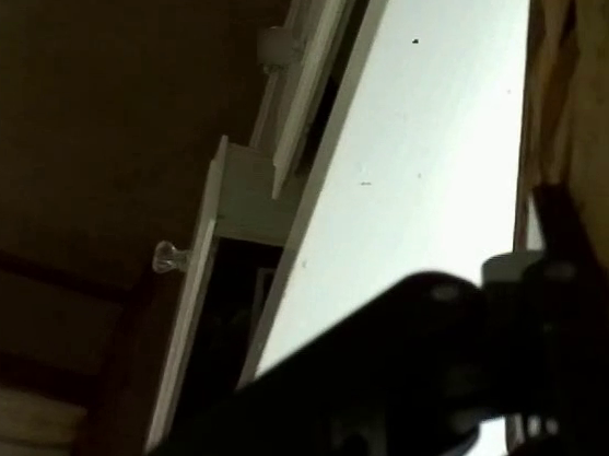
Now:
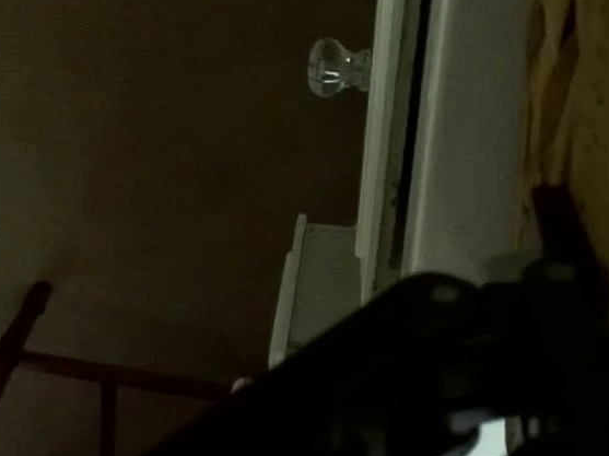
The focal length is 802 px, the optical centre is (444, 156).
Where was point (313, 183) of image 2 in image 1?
[192, 115]
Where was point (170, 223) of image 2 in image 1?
[53, 129]
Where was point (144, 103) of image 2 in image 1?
[52, 20]
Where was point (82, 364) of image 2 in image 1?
out of view
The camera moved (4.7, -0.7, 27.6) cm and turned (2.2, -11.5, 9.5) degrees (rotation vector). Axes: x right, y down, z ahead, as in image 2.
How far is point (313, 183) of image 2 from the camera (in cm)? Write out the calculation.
Match in image 1: (192, 115)
Lens distortion: small
Corrected for the turn = (192, 115) rotated by (-2.2, 11.5, -9.5) degrees = (359, 174)
Shift in x = 359 - 313 = 46 px
Pixels from centre = 359 - 444 = -85 px
Depth = (focal length * move right - pixels from centre * move ahead) / shift = (802 * 4.7 - (-85) * 27.6) / 46 = (3769.4 - (-2346)) / 46 = 6115.4 / 46 = 132.9 cm
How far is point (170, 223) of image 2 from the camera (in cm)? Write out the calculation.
Match in image 1: (53, 129)
Lens distortion: small
Corrected for the turn = (53, 129) rotated by (-2.2, 11.5, -9.5) degrees = (239, 208)
Shift in x = 239 - 170 = 69 px
Pixels from centre = 239 - 444 = -205 px
Depth = (focal length * move right - pixels from centre * move ahead) / shift = (802 * 4.7 - (-205) * 27.6) / 69 = (3769.4 - (-5658)) / 69 = 9427.4 / 69 = 136.6 cm
